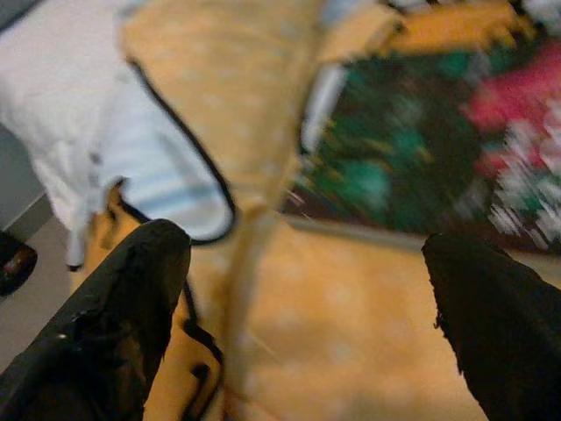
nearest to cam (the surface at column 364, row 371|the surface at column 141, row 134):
surface at column 364, row 371
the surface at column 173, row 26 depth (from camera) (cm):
26
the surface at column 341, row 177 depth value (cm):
20
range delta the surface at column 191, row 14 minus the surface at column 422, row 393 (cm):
13
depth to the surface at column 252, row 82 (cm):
25
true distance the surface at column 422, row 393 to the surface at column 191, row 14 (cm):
28
